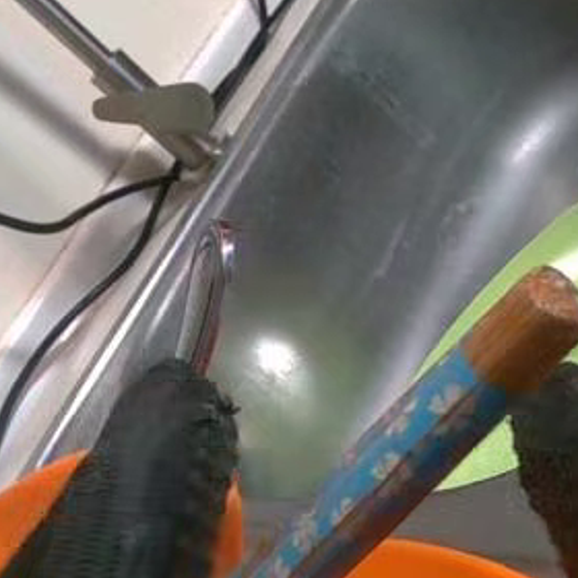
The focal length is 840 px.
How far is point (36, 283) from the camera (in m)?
0.534
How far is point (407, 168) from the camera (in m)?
0.570
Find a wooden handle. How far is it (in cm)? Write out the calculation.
Location: (535, 327)
Opposite edges: (484, 379), (573, 284)
Size in the image = √((573 − 484)² + (379 − 284)²) = 130 px
Physical size ≈ 1.4 cm
Distance from the camera = focal length × physical size ÷ size in the image = 840 × 1.4 ÷ 130 = 9.0 cm
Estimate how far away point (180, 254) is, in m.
0.479
